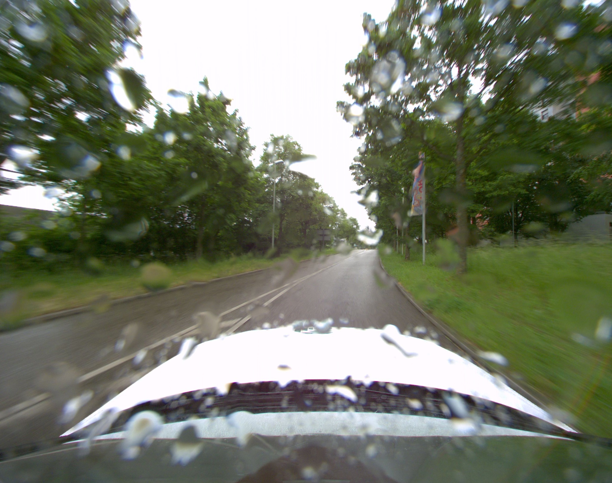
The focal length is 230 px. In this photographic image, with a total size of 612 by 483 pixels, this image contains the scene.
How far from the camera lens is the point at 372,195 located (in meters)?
17.8

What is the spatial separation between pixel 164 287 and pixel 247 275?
4.46 m

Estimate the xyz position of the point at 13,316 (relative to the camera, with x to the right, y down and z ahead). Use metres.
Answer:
(-5.85, 1.49, 4.52)

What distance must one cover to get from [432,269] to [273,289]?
663 centimetres

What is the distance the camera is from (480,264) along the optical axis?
749 centimetres

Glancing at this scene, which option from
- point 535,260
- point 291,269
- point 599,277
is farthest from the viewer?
point 291,269

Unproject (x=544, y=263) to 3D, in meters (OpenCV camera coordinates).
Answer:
(6.46, 0.63, 6.33)

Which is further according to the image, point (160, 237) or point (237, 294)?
point (160, 237)

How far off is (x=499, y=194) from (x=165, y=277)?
2146cm

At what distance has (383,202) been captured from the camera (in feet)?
79.8

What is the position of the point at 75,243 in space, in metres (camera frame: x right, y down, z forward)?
(-14.02, 0.19, 13.66)

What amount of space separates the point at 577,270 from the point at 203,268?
13.5 metres

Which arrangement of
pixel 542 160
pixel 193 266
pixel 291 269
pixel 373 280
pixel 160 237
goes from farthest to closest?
1. pixel 160 237
2. pixel 291 269
3. pixel 193 266
4. pixel 373 280
5. pixel 542 160

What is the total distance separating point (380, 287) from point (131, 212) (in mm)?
20221

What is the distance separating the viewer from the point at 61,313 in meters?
4.98

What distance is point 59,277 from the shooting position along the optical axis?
798 centimetres

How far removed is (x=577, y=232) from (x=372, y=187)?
2947 cm

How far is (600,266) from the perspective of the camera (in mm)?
4843

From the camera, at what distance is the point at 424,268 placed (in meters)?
9.61

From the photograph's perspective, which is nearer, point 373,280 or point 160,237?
point 373,280

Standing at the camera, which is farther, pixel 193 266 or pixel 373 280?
pixel 193 266

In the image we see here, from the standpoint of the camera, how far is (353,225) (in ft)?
245

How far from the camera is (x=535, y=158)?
5.46m
